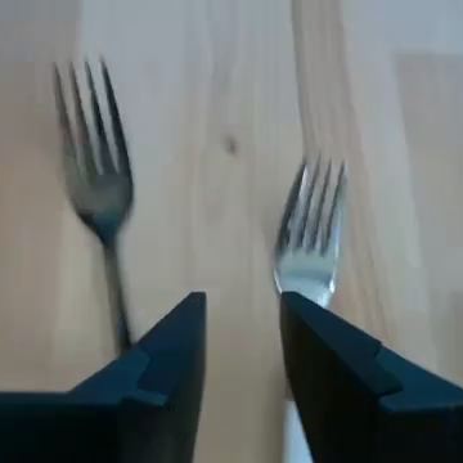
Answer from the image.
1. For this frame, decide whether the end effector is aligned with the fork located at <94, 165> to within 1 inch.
No
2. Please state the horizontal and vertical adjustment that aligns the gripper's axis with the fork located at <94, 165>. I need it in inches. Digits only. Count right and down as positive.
(-2.0, -1.0)
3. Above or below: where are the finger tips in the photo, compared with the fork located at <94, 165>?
Below
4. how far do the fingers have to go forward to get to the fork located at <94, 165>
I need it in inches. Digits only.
2.4
